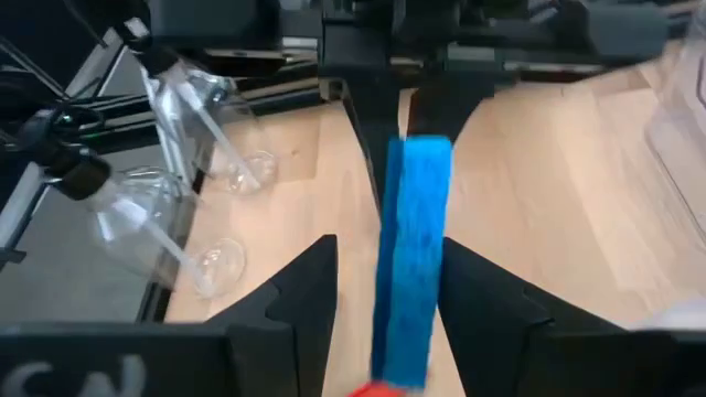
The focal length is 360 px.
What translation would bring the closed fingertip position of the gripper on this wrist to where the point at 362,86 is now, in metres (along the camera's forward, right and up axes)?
(0.027, -0.006, 0.061)

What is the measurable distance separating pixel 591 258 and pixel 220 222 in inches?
13.35

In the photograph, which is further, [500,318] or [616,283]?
[616,283]

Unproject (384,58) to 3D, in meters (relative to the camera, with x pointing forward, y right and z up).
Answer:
(0.132, 0.012, 0.052)

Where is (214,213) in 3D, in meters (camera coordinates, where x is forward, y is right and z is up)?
(0.387, -0.148, -0.016)

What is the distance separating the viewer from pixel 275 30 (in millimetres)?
135

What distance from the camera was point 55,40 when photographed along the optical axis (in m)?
1.928

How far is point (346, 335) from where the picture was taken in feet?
0.928

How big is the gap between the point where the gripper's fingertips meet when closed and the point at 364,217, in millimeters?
226

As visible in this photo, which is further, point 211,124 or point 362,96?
point 211,124

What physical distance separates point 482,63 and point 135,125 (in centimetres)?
48.6

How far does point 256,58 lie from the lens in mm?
170

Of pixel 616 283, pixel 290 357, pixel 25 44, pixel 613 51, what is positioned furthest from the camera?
pixel 25 44

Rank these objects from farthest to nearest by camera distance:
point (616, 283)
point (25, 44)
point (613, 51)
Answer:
point (25, 44), point (616, 283), point (613, 51)

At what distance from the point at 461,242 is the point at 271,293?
0.840 ft

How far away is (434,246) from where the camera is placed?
0.094m

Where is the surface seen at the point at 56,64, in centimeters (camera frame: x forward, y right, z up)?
(189.8, -157.6, 71.8)

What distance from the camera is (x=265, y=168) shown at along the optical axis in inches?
15.52

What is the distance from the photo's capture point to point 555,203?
0.298 meters

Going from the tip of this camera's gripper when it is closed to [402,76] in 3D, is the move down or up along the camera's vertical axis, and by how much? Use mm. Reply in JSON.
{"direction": "up", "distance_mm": 65}

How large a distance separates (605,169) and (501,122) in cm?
9.9

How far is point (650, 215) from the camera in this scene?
27.4 centimetres

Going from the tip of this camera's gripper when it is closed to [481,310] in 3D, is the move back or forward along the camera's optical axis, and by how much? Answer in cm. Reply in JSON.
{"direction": "back", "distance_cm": 3.5}

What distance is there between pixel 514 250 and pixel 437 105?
19.0cm

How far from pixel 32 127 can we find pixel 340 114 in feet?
0.922

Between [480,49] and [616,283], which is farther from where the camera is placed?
[616,283]

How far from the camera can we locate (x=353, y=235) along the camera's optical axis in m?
0.329
